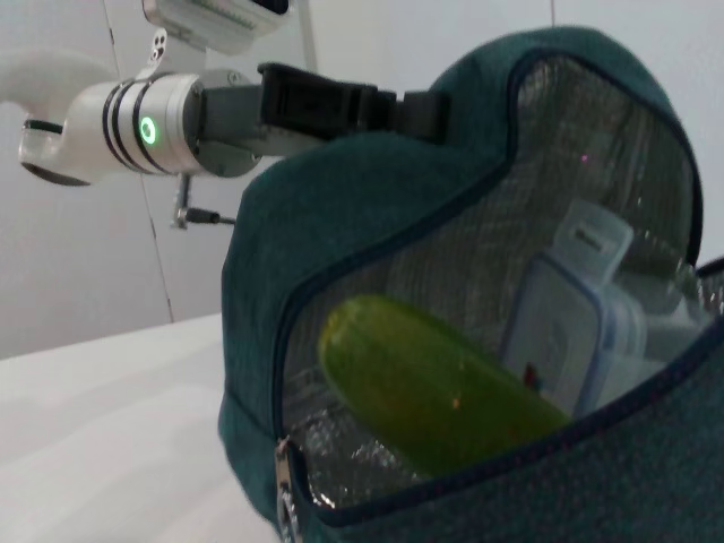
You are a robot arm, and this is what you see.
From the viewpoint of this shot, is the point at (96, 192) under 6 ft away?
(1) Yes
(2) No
1
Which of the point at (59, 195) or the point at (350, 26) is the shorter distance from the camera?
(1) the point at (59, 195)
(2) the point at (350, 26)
2
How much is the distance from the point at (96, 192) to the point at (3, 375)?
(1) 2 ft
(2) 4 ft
1
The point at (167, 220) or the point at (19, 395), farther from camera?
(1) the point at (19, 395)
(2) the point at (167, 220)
2
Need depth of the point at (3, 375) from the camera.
2 ft.
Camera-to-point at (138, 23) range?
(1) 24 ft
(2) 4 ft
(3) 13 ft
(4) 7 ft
2
